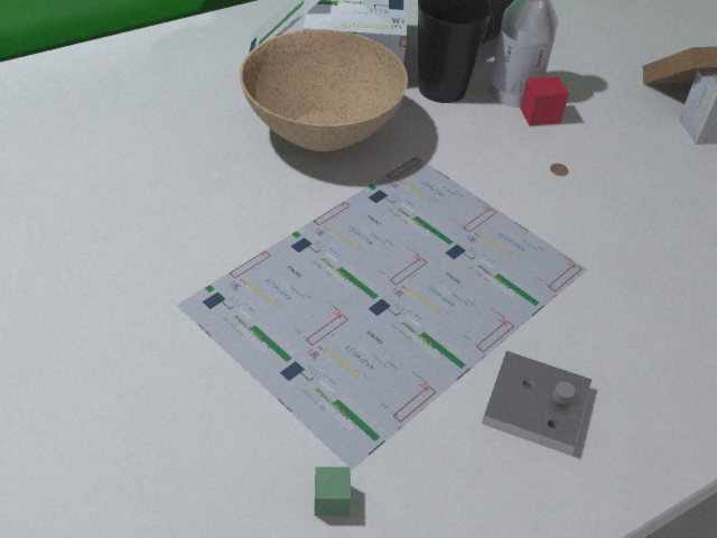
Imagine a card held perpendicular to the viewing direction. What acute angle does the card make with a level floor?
About 43°
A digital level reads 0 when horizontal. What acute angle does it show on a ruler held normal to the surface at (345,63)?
About 33°
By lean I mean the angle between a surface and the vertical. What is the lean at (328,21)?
About 90°
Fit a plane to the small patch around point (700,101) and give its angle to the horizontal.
About 90°
